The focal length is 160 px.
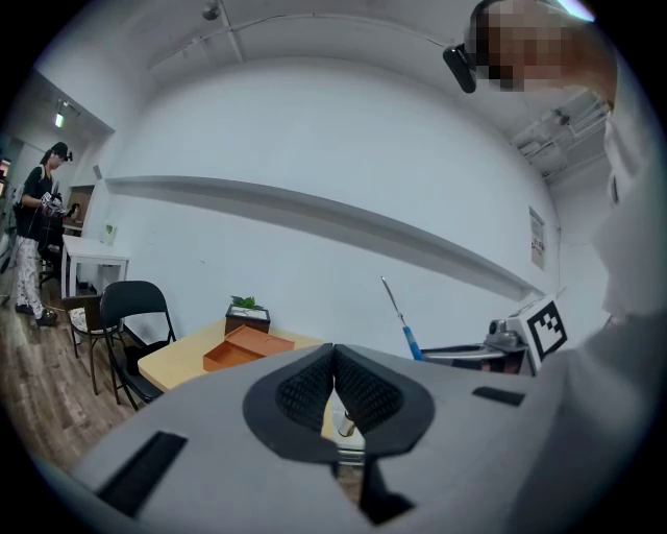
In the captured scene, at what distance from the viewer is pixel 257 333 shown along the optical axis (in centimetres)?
61.9

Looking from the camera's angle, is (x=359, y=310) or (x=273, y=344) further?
(x=359, y=310)

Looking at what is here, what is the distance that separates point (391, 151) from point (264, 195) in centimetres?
80.4

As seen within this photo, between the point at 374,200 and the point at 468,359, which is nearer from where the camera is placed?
the point at 468,359

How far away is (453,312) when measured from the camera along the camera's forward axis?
0.933 m

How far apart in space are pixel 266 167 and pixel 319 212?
0.397 meters

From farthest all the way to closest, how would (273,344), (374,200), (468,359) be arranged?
(374,200) → (273,344) → (468,359)

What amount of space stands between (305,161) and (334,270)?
63.2 cm

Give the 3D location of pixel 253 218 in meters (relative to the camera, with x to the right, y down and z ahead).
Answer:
(-0.497, -0.300, 0.890)

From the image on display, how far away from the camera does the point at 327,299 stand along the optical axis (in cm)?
89.9

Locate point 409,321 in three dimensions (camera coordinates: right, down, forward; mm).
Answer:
(477, 351, 918)

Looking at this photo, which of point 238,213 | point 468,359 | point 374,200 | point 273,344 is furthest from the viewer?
point 238,213

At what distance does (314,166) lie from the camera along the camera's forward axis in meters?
0.751

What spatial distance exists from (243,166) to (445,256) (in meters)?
1.383

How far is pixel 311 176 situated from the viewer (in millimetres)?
749

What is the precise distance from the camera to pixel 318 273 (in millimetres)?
898

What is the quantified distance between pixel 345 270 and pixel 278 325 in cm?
52.2

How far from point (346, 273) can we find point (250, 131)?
1.095m

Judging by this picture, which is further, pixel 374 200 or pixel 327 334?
pixel 327 334

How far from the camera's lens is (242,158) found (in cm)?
74.2

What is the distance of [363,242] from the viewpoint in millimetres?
909

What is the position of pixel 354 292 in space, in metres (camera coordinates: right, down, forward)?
(0.121, 0.150, 0.905)

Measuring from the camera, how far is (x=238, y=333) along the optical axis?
22.19 inches
